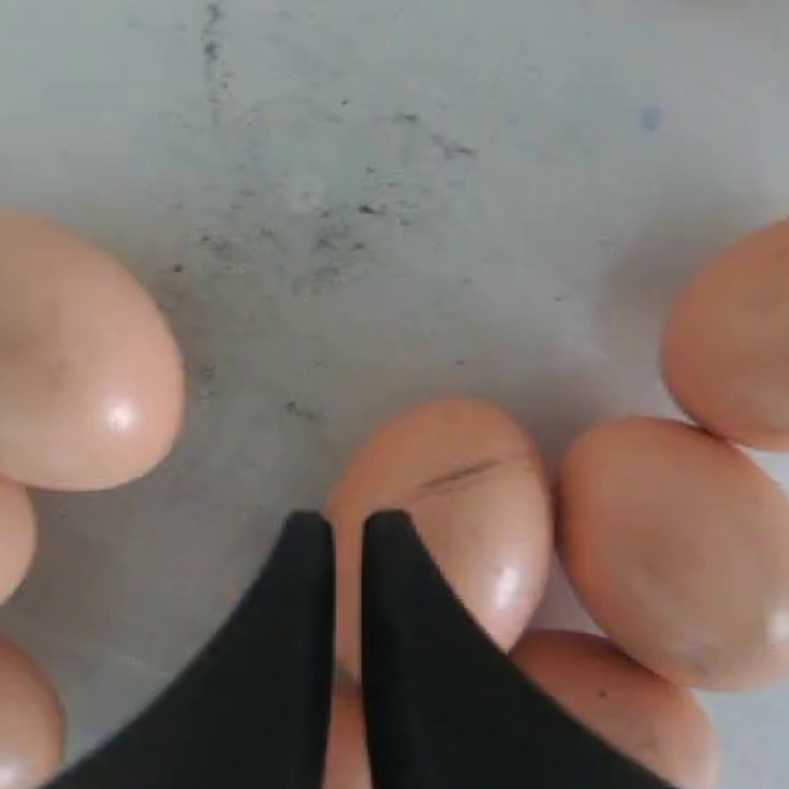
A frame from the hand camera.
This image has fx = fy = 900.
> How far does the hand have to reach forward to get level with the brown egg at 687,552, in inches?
Close to 1.1 inches.
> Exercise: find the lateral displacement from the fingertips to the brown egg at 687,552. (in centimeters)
5.6 centimeters to the right, approximately.
